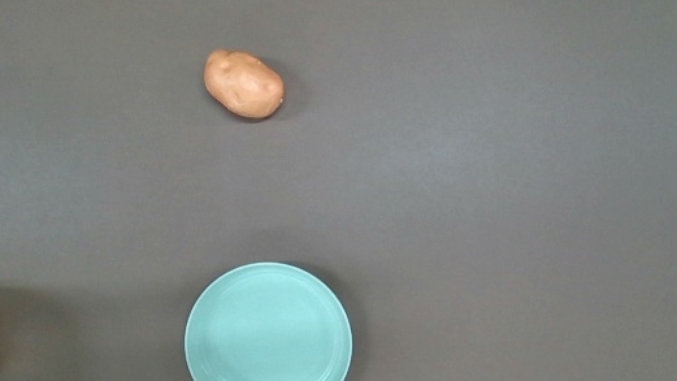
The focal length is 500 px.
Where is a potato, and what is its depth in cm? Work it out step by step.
Pixel: (243, 83)
Opposite edges: (208, 58), (277, 109)
Size in pixels = sqrt((277 - 208)^2 + (109 - 58)^2) = 86 px
Real size: about 9.1 cm
Distance = focal length * real size / size in pixels = 500 * 9.1 / 86 = 52.9 cm
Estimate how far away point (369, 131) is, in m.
0.608
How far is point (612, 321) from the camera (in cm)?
63.4
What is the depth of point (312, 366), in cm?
61.9
